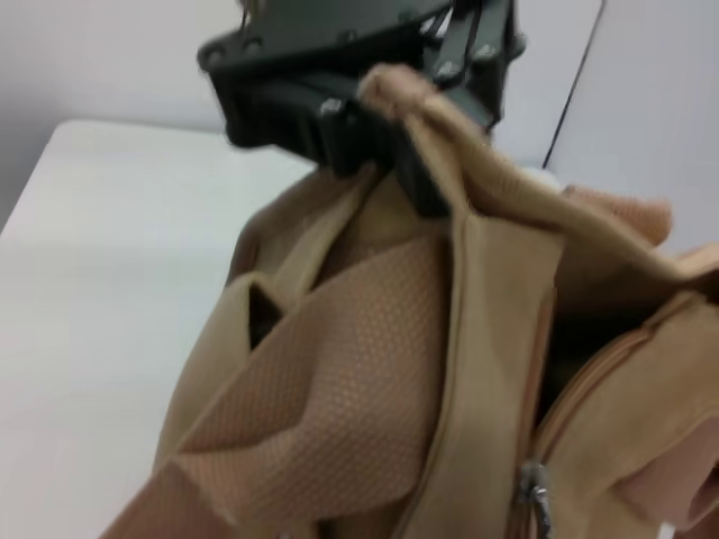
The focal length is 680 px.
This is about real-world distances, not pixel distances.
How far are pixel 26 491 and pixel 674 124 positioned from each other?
64.4 centimetres

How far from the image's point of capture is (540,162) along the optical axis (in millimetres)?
906

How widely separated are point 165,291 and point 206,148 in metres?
0.267

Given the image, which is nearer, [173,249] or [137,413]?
[137,413]

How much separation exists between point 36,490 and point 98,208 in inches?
12.09

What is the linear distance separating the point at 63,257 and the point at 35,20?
0.308 metres

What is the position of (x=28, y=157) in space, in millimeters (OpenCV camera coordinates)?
(-388, -130, 789)

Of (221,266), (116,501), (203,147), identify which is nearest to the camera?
(116,501)

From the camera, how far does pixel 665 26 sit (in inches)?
27.92

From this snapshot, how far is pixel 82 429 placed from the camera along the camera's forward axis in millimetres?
416

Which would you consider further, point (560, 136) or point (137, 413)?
point (560, 136)

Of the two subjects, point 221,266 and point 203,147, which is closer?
point 221,266

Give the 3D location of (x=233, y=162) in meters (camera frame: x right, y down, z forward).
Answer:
(-0.147, -0.119, 0.745)

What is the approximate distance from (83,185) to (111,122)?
0.147m

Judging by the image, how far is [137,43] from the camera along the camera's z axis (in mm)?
736

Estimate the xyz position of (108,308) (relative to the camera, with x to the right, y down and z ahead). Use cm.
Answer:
(-19.3, 2.8, 51.1)

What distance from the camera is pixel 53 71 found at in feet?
2.423

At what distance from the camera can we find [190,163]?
28.53 inches

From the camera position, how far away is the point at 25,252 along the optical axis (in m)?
0.548

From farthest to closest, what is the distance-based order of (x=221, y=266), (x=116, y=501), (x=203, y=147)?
(x=203, y=147) → (x=221, y=266) → (x=116, y=501)

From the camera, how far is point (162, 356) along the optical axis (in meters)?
0.480

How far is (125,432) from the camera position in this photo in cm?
42.1

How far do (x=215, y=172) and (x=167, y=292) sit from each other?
216mm
